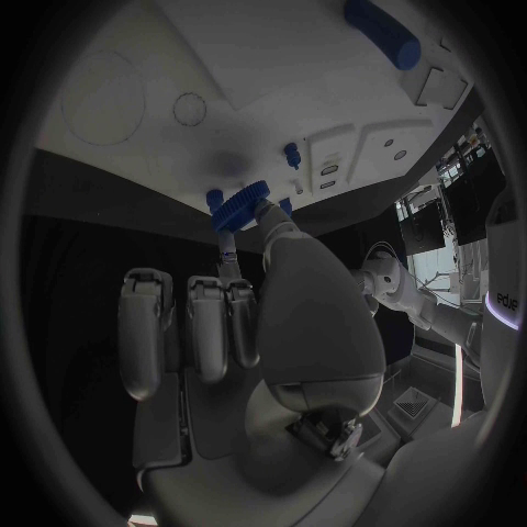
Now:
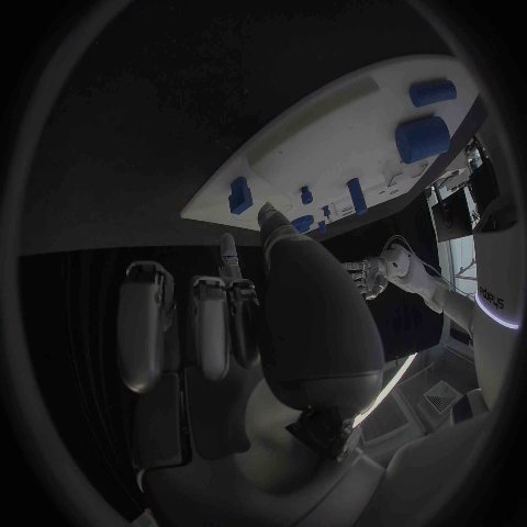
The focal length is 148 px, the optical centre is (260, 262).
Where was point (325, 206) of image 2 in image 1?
[290, 144]
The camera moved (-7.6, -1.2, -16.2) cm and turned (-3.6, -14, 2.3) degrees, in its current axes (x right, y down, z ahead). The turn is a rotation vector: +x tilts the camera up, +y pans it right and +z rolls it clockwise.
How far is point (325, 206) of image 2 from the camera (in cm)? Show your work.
Match in image 1: (290, 144)
Lens distortion: too large to triangulate
Depth by eye ≈ 27.1 cm
